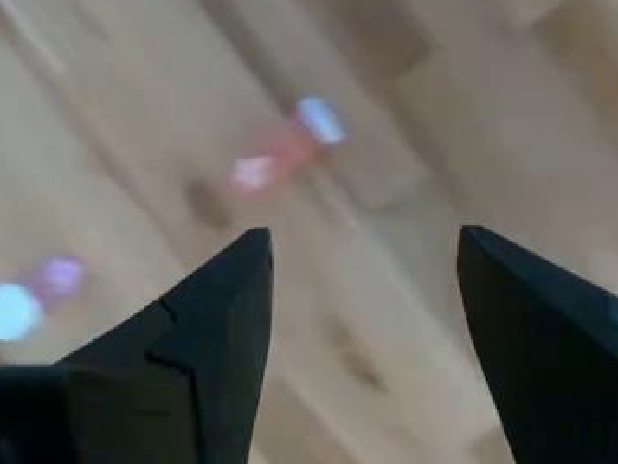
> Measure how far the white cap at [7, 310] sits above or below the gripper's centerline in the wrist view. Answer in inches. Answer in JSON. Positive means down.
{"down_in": 5.7}
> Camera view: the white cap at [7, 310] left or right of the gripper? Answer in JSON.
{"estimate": "left"}
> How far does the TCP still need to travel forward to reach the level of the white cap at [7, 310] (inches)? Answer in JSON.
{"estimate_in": 7.0}
